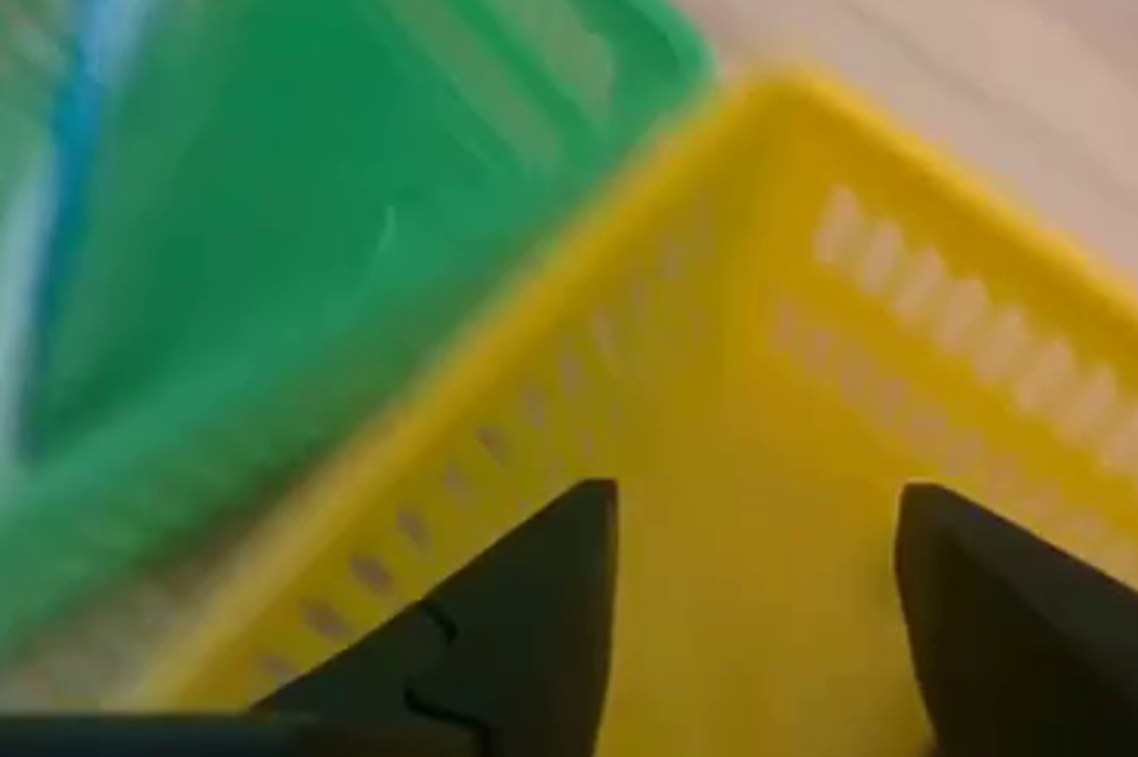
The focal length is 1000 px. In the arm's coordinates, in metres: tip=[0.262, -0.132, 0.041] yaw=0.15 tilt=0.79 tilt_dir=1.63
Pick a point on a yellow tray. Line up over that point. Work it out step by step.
Yellow tray: pixel (1004, 407)
Spot straight below the gripper: (719, 600)
Gap right in the image: about 0.040 m
Gap up in the image: about 0.024 m
Image right, in the arm's axes = (cos(yaw), sin(yaw)) = (cos(0.15), sin(0.15)) = (0.989, 0.149)
Image up, in the arm's axes = (-sin(yaw), cos(yaw)) = (-0.149, 0.989)
Move = gap right * image right + gap up * image up = 0.040 * (0.989, 0.149) + 0.024 * (-0.149, 0.989) = (0.036, 0.030) m
Goal = tip + move = (0.262, -0.132) + (0.036, 0.030) = (0.298, -0.102) m
Distance to move = sqrt(0.036^2 + 0.030^2) = 0.047 m
Lined up before moving (within 0.02 m)? 0.047 >= 0.02, so no
